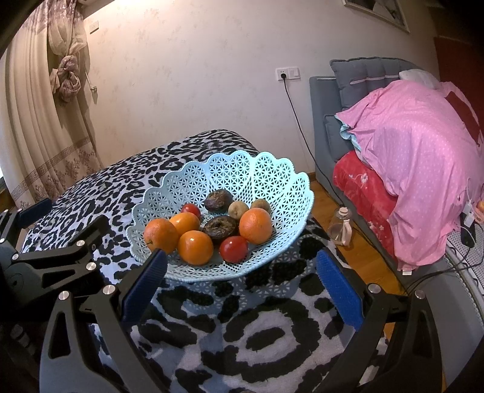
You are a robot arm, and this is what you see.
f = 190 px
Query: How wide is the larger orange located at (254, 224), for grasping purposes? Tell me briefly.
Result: Just about 3.4 centimetres.
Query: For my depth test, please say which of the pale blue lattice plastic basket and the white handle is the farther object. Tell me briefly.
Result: Looks like the white handle.
